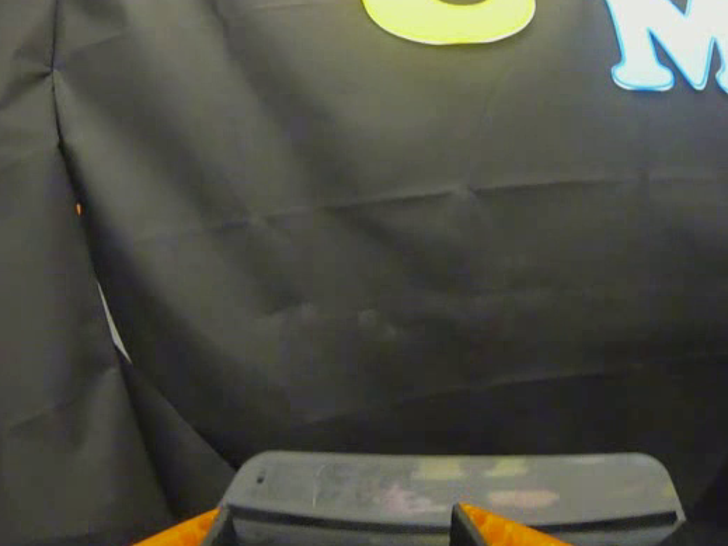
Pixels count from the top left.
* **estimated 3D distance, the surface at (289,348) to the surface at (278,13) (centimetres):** 61.3
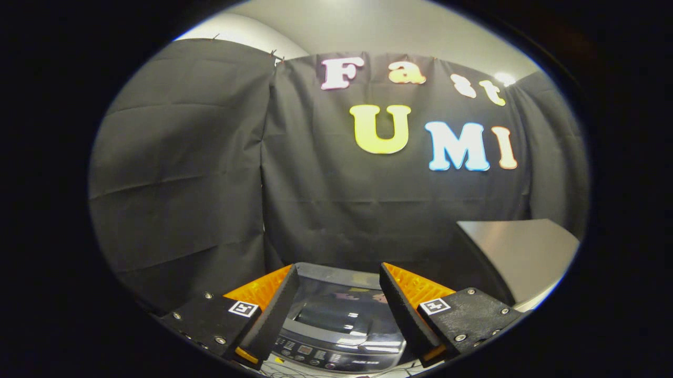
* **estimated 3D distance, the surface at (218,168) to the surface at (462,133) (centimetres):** 121.7
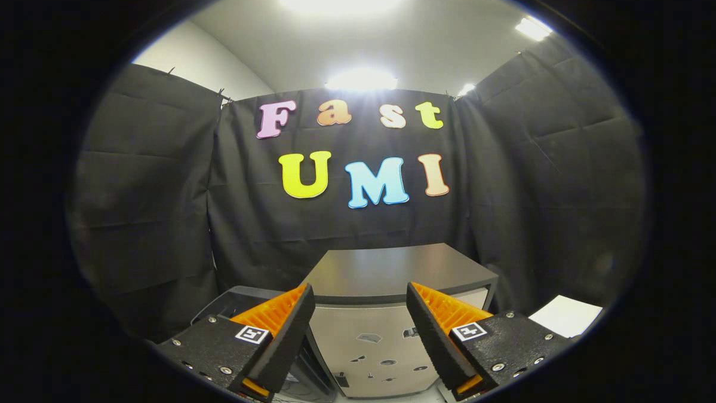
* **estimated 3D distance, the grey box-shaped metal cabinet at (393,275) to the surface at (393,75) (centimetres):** 313.7
